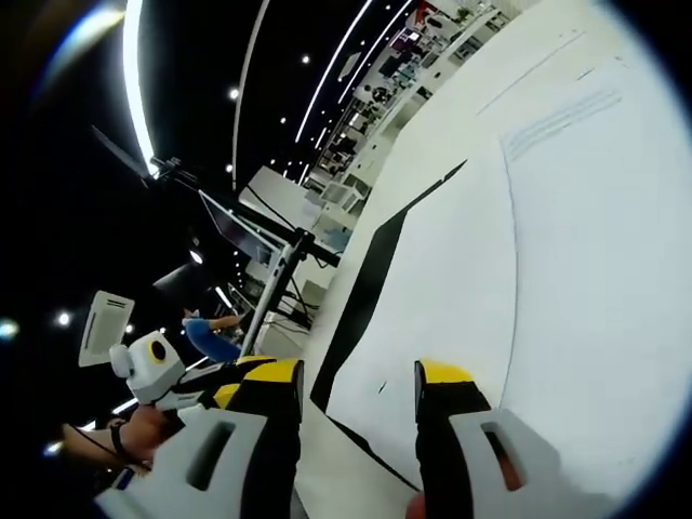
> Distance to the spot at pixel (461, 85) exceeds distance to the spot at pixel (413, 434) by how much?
31.3cm.
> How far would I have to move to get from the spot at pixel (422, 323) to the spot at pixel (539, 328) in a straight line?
10.0cm.
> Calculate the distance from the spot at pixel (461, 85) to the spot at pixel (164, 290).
182.2cm.
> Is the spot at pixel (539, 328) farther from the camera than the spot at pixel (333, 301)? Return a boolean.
False
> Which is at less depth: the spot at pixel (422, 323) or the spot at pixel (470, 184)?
The spot at pixel (422, 323).
